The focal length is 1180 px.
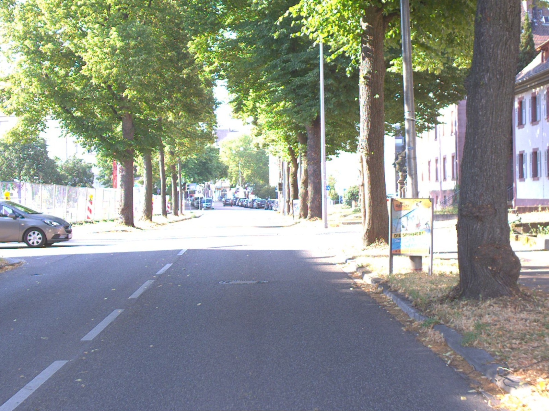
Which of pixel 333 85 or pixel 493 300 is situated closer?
pixel 493 300

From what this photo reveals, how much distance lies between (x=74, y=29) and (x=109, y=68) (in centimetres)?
341

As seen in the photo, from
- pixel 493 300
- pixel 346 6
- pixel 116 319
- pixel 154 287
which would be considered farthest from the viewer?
pixel 346 6

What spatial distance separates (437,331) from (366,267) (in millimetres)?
8772

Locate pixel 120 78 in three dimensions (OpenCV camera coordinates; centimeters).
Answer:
(-613, -502, 4667)

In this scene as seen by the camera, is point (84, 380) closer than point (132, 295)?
Yes

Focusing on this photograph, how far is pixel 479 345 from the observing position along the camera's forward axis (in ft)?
33.7

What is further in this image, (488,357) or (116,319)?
(116,319)

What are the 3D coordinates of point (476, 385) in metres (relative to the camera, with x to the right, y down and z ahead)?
(1.54, 1.36, 8.98)

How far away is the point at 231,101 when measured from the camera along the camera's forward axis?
79540 millimetres

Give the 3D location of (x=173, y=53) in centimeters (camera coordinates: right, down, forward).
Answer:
(-435, -649, 5039)

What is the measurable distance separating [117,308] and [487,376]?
6.82 metres

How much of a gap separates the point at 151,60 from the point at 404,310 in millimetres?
33525

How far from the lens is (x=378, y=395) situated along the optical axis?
8.71 meters

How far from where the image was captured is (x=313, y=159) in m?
59.3

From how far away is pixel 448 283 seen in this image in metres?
16.2

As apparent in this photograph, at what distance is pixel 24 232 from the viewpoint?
113ft

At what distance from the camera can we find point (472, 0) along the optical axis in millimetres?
23975

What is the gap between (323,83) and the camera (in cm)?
4751

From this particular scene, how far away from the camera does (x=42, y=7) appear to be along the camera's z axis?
163 feet

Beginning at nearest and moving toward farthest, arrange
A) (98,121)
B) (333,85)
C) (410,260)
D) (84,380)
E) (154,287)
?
(84,380) → (154,287) → (410,260) → (333,85) → (98,121)

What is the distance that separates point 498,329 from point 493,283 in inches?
64.3

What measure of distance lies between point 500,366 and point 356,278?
1003 cm
